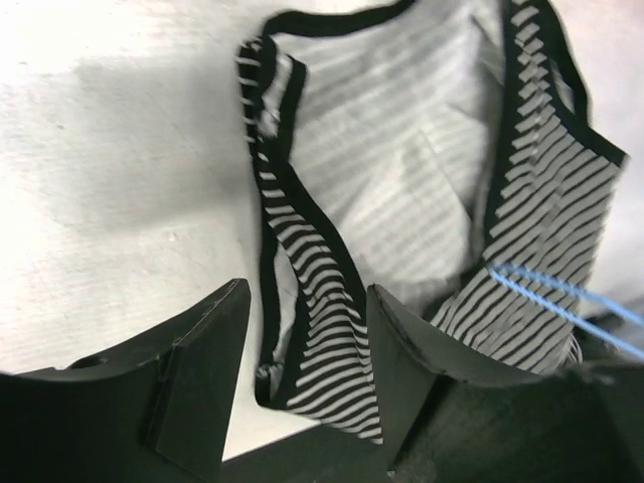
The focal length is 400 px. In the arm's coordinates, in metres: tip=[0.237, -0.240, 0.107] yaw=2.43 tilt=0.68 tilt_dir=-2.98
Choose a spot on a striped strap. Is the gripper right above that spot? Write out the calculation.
Striped strap: pixel (322, 292)
Going straight down, the gripper lands at: (238, 221)
Offset right in the picture ~ 0.038 m
Offset up in the picture ~ -0.038 m
Picture right, in the arm's axes = (cos(yaw), sin(yaw)) = (cos(2.43), sin(2.43)) = (-0.757, 0.653)
Picture up, in the arm's axes = (-sin(yaw), cos(yaw)) = (-0.653, -0.757)
Move = offset right * picture right + offset up * picture up = 0.038 * (-0.757, 0.653) + (-0.038) * (-0.653, -0.757) = (-0.004, 0.054) m
Target = tip + move = (0.237, -0.240) + (-0.004, 0.054) = (0.233, -0.186) m
Distance to move = sqrt((-0.004)**2 + 0.054**2) = 0.054 m
Lined up (within 0.02 m)? 0.054 >= 0.02, so no
